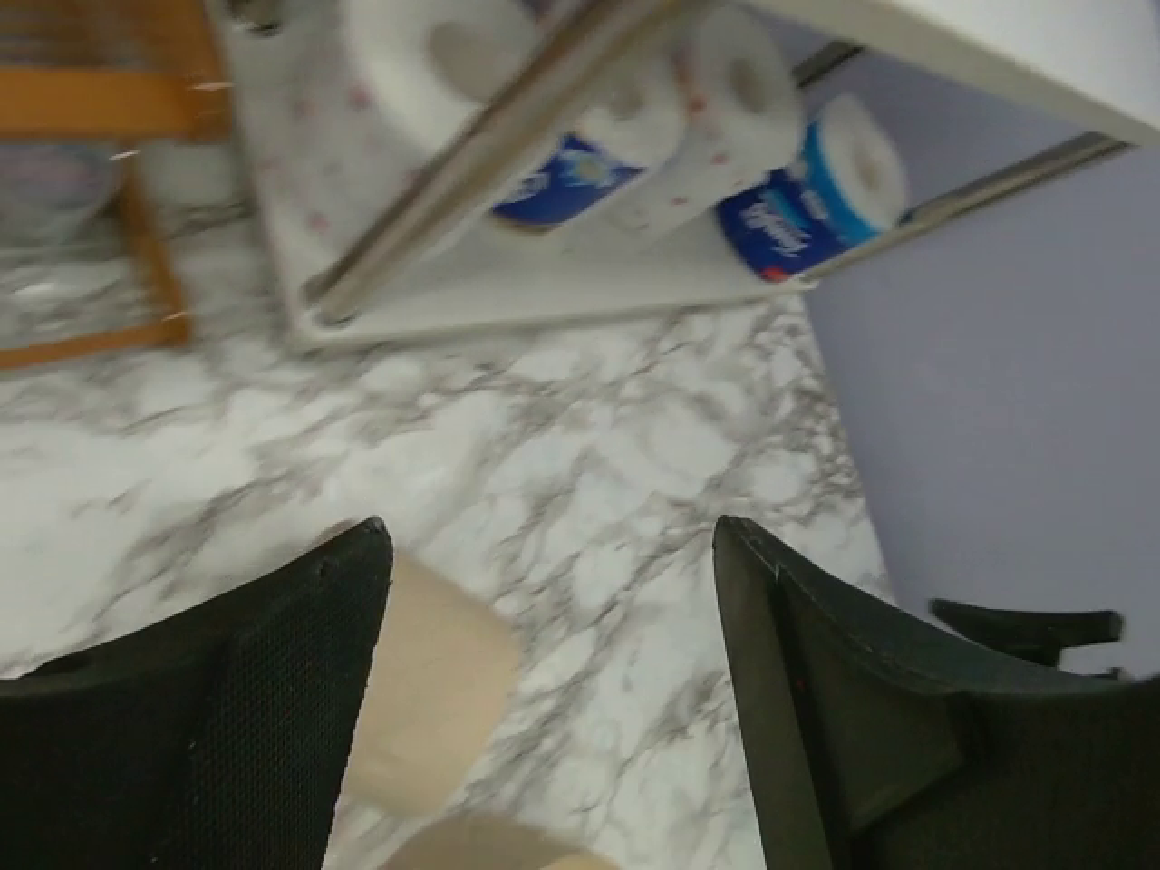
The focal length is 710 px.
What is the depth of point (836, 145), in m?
0.52
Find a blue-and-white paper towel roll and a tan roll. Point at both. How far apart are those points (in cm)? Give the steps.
Blue-and-white paper towel roll: at (840, 194), depth: about 51.8 cm
Tan roll: at (444, 671), depth: about 33.2 cm
Difference across the image: about 38.4 cm
Depth difference = 51.8 - 33.2 = 18.6 cm
Straight-line distance = sqrt(difference across the image^2 + depth difference^2) = sqrt(38.4^2 + 18.6^2) = 42.7 cm
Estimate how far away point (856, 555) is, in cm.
75.7
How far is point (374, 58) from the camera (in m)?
0.28
